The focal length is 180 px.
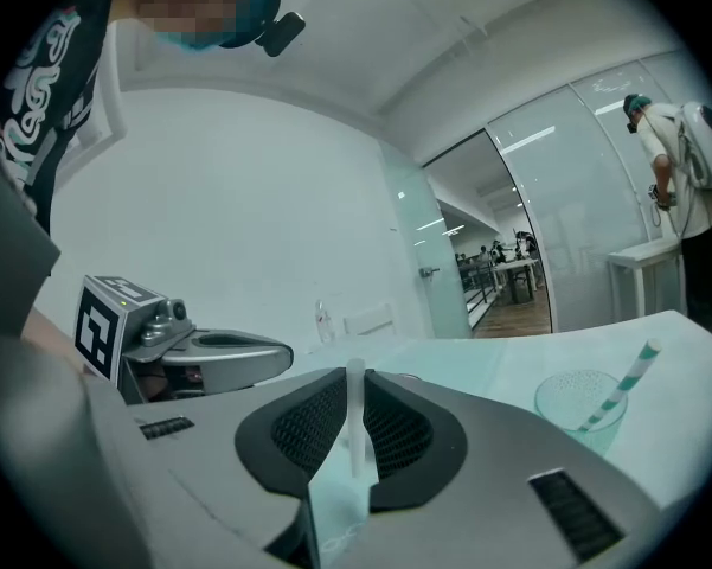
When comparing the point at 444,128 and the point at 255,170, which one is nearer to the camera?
the point at 255,170

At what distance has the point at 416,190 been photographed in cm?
155.8

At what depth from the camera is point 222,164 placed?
66.9 cm

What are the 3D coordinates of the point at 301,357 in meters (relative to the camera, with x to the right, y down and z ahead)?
(-0.222, 0.299, 0.689)

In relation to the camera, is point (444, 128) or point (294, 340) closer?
point (294, 340)

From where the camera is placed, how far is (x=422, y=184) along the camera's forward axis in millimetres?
1695

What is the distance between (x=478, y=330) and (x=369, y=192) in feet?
7.720

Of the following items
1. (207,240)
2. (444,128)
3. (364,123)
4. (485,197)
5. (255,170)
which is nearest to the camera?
(207,240)

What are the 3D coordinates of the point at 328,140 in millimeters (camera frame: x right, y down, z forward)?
(-207, -1090, 1124)

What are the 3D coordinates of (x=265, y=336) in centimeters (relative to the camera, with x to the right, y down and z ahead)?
(-38.4, 22.2, 70.6)

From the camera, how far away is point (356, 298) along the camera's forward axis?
40.26 inches

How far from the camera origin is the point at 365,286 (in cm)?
108.2

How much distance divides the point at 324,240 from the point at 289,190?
1.119 feet

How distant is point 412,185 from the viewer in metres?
1.536

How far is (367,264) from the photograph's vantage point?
112.4 centimetres

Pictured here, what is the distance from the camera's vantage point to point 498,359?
0.991 ft

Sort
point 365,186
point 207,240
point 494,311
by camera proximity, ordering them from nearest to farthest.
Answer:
1. point 207,240
2. point 365,186
3. point 494,311

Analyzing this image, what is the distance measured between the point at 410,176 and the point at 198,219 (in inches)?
68.81

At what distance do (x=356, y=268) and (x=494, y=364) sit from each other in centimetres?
85.9

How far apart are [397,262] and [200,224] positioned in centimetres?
120.3

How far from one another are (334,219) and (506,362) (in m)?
1.021

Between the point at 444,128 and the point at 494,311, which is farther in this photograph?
the point at 494,311

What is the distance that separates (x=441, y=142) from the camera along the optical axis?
1.611 meters
